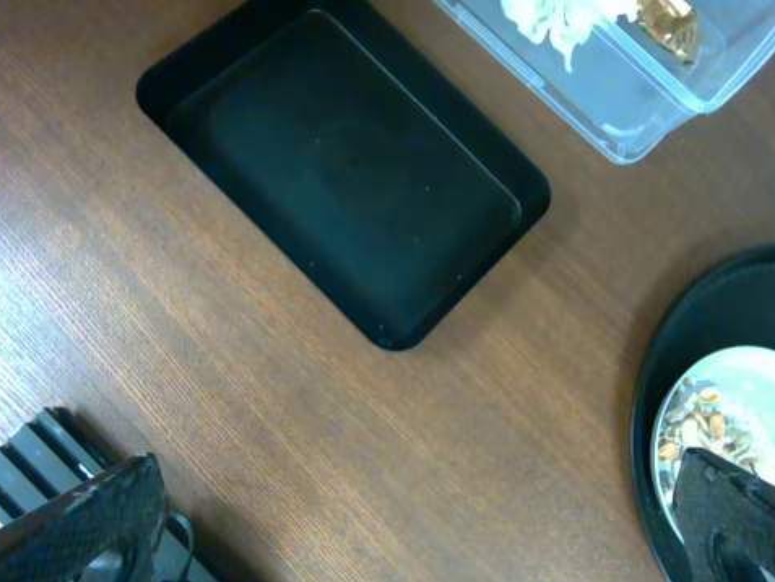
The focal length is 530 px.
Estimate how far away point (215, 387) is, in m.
0.369
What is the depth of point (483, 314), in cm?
41.6
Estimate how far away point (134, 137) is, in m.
0.392
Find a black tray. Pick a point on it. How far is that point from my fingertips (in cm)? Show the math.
Where the fingertips would meet: pixel (420, 480), depth ≈ 9.5 cm
Black tray: pixel (343, 143), depth ≈ 42.1 cm
Forward = object depth - fingertip depth = 42.1 - 9.5 = 32.6 cm
Right of the fingertips ≈ -6.4 cm
Down from the fingertips ≈ -15.3 cm
Straight-line distance = √(forward² + right² + down²) = √(32.6² + (-6.4)² + (-15.3)²) = 36.6 cm
